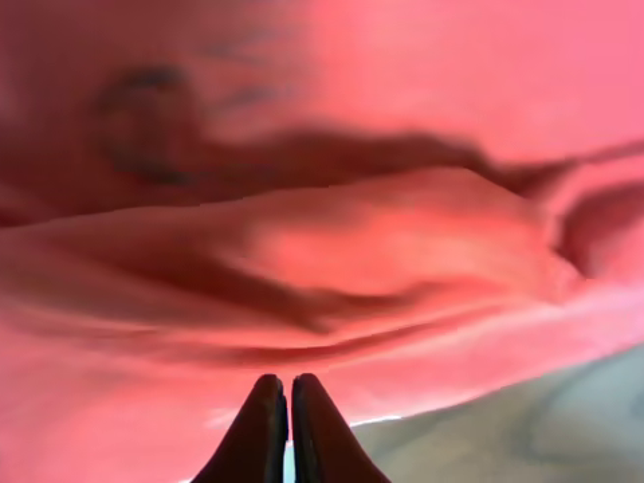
(1) For point x=195, y=247 and point x=62, y=150, which is farther from the camera? Reply in plain English.
Solution: Comparing point x=62, y=150 and point x=195, y=247, the more distant object is point x=195, y=247.
(2) For point x=255, y=451 and point x=2, y=219, which is farther from the camera? Reply in plain English.
Solution: Comparing point x=2, y=219 and point x=255, y=451, the more distant object is point x=2, y=219.
(3) For point x=542, y=62 and point x=73, y=431, which is farther from the camera? Reply in plain English.
Solution: Comparing point x=73, y=431 and point x=542, y=62, the more distant object is point x=542, y=62.
(4) How far does point x=90, y=294 lie from the point of view of this shot? Reply in plain English.
Solution: From where the picture was taken, point x=90, y=294 is about 5.4 inches away.
(5) Could you tell me how far apart point x=62, y=150 and point x=90, y=294 really are? Reply in plain English.
Solution: The direct distance between point x=62, y=150 and point x=90, y=294 works out to 1.8 inches.
(6) What distance is there between point x=255, y=451 and point x=195, y=247? Reply in plain English.
Solution: Measured in 3D, the distance from point x=255, y=451 to point x=195, y=247 is 3.9 inches.
(7) Between point x=2, y=219 and point x=73, y=431, how far is it? Reply in plain English.
Solution: The Euclidean distance from point x=73, y=431 to point x=2, y=219 measures 3.1 inches.
